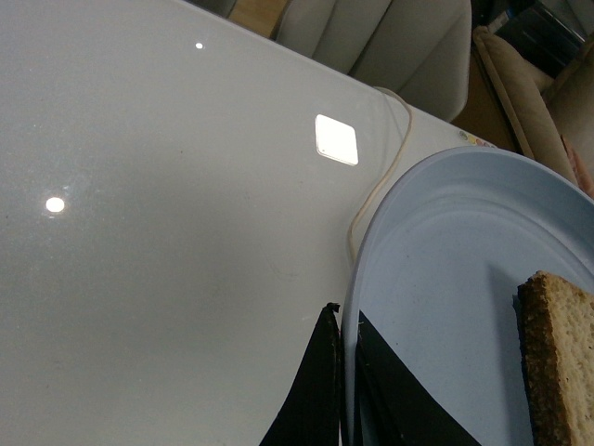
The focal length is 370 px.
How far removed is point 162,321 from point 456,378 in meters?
0.272

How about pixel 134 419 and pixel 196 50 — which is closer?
pixel 134 419

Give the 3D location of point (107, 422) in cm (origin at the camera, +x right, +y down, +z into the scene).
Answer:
(-14.6, 14.8, 28.1)

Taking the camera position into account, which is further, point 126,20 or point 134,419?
point 126,20

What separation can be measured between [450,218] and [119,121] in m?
0.371

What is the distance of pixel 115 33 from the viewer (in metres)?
0.445

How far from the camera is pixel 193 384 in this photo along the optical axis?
0.320m

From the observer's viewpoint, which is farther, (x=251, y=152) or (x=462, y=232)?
(x=251, y=152)

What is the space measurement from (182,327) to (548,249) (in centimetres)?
28.8

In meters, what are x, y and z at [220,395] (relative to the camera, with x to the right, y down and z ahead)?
(-0.068, 0.148, 0.327)

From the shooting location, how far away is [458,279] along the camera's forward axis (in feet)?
0.470

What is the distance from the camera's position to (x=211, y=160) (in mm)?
435

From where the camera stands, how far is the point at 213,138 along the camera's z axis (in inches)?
17.72

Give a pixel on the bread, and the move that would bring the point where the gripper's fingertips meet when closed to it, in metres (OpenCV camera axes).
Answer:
[561,357], offset (0.087, 0.025, 0.031)

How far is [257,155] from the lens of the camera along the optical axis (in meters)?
0.473

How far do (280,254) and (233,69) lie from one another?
0.281 m

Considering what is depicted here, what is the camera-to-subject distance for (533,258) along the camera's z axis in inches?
6.64

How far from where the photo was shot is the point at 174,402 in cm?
30.8
